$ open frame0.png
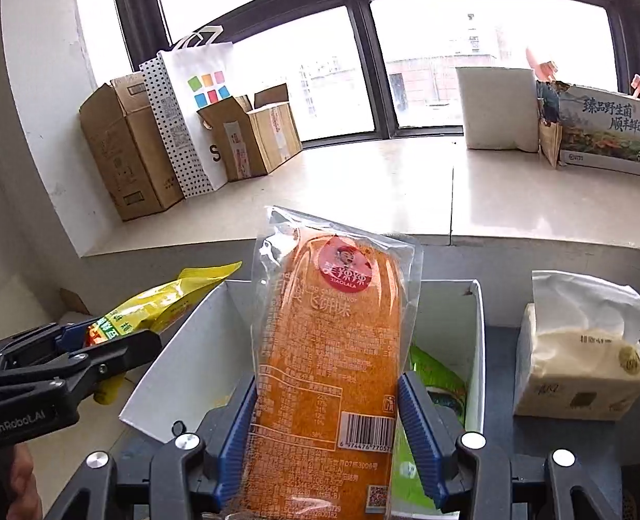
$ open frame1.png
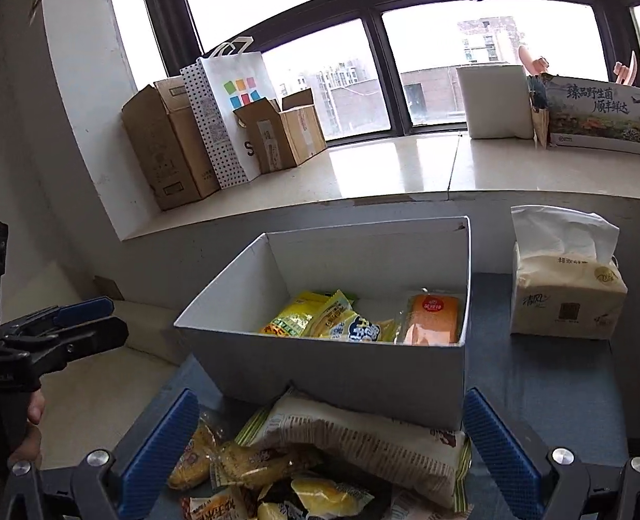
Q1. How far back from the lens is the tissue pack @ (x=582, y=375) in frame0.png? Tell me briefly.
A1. 188 mm.

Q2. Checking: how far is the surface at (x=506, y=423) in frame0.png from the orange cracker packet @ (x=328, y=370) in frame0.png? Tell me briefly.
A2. Estimated: 256 mm.

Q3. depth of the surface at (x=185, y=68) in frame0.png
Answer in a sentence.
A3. I'd estimate 642 mm.

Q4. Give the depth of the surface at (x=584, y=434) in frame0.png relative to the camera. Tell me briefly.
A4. Roughly 196 mm from the viewpoint.

